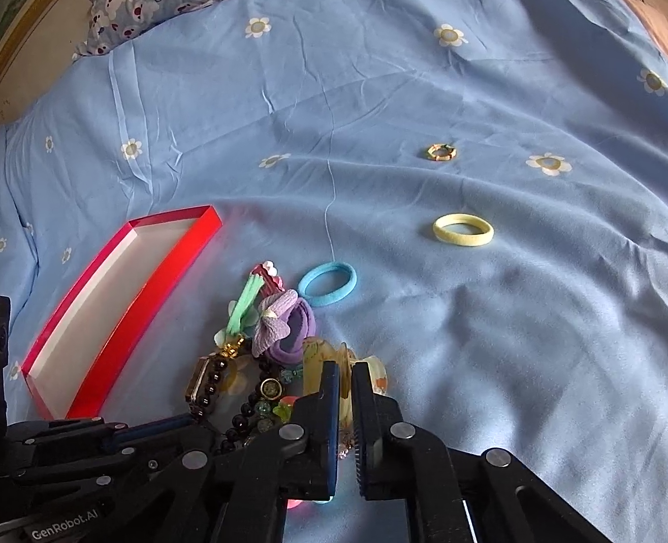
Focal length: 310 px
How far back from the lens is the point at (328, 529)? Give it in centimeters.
9.4 cm

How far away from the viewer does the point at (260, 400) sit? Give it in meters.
0.150 m

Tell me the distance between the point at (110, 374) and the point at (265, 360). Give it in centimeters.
16.1 cm

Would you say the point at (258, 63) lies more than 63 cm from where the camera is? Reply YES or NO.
NO

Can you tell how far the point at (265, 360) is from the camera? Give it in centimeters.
16.8 cm

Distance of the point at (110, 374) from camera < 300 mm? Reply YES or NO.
YES

